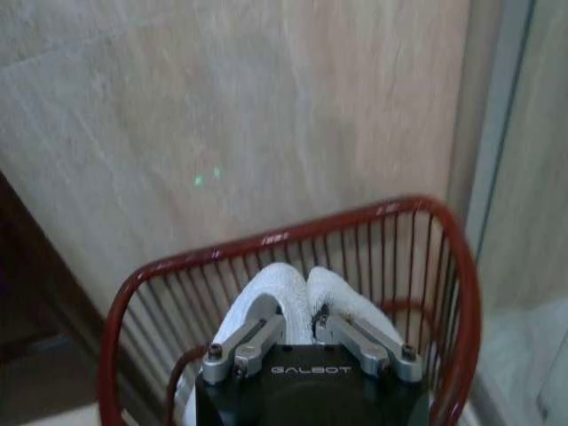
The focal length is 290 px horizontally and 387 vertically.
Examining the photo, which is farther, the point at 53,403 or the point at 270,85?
the point at 53,403

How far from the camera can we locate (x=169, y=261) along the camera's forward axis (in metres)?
0.34

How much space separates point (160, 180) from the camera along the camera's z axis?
0.29m

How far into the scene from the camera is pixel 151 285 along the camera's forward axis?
13.86 inches

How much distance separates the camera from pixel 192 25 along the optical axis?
23.0 cm

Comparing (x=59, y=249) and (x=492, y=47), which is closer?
(x=492, y=47)

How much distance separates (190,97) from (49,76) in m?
0.11

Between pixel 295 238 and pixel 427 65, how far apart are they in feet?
0.59

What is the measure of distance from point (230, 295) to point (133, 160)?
162 mm

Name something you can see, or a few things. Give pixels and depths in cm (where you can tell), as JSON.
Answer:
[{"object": "towel", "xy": [280, 280]}, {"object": "hamper", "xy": [293, 232], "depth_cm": 32.5}]

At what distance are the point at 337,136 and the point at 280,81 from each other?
0.226ft

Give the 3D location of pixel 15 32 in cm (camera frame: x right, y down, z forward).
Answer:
(-21.1, -11.0, 22.4)

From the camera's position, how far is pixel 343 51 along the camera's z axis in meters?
0.25

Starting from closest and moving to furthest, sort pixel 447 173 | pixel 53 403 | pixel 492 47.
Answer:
pixel 492 47
pixel 447 173
pixel 53 403

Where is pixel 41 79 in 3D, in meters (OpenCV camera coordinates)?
(-0.206, -0.089, 0.241)

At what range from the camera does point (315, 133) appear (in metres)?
0.28

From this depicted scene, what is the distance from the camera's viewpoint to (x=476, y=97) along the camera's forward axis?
0.26 m

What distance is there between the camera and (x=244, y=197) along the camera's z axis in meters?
0.31
